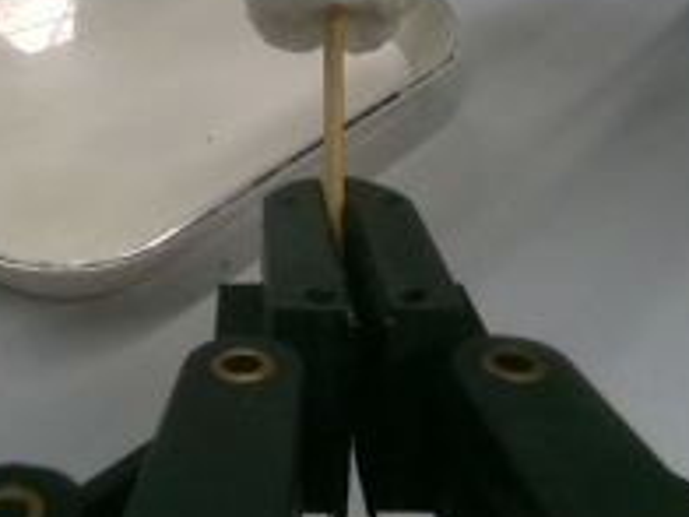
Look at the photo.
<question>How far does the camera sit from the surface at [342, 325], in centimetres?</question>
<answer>7.8 cm, roughly.</answer>
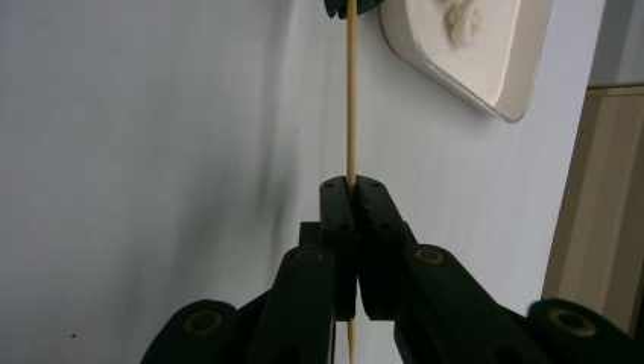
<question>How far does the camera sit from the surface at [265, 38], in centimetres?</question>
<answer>10.4 cm, roughly.</answer>
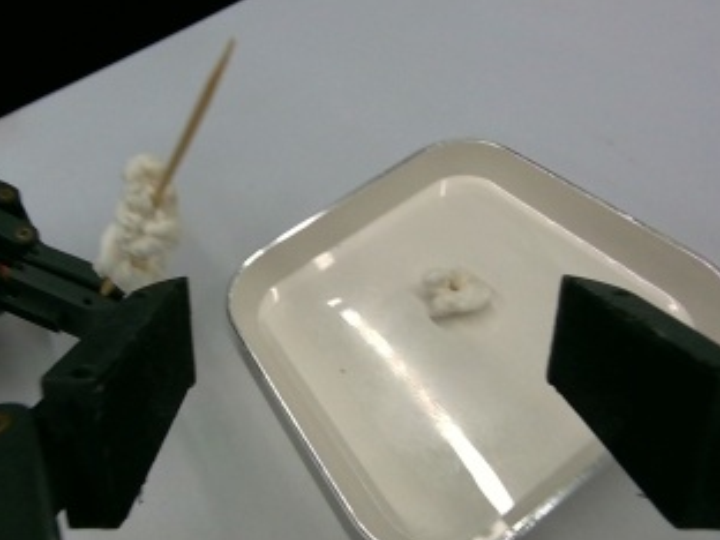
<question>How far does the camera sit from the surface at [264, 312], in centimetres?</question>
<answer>22.5 cm, roughly.</answer>
